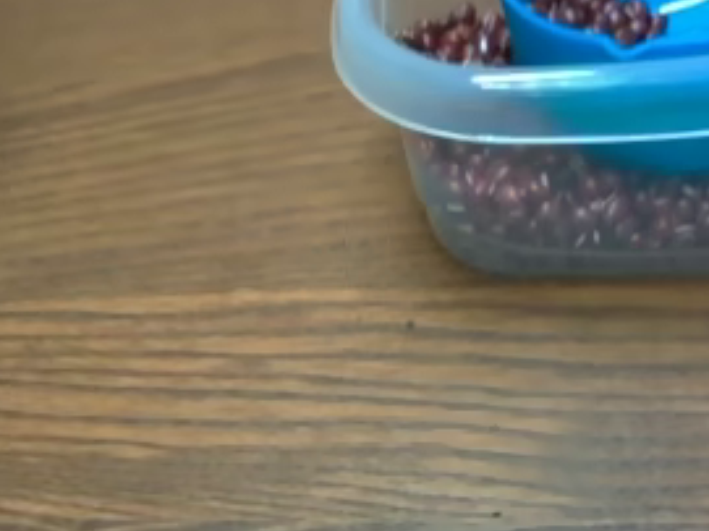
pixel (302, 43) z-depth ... 33.0 cm
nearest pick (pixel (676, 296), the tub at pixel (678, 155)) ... The tub at pixel (678, 155)
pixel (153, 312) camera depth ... 24.3 cm
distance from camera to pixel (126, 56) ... 34.3 cm
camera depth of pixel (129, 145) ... 30.1 cm
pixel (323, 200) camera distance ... 26.7 cm
